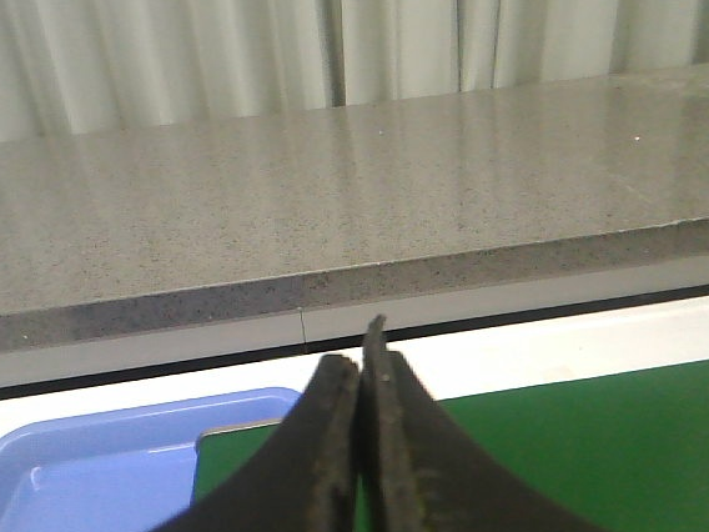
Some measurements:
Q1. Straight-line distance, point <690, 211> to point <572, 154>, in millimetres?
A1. 203 millimeters

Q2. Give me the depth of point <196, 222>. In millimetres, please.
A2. 693 millimeters

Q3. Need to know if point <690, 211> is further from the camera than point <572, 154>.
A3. No

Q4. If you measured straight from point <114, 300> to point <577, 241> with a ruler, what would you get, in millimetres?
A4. 437 millimeters

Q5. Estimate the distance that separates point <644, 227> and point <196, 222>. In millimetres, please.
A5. 470 millimeters

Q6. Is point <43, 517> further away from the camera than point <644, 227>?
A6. No

